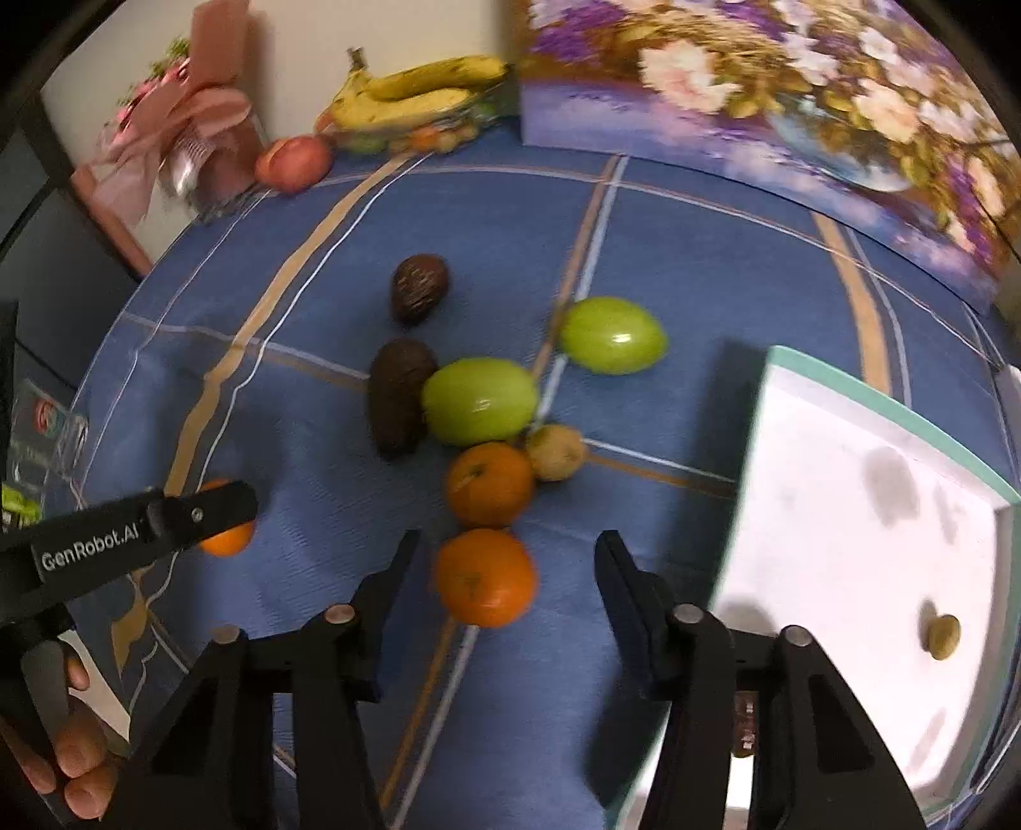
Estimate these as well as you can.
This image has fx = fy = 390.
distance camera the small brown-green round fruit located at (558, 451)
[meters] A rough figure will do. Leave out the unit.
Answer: 0.16
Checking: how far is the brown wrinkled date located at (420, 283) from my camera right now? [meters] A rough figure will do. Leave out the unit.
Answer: 0.21
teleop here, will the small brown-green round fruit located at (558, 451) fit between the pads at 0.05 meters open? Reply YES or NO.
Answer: YES
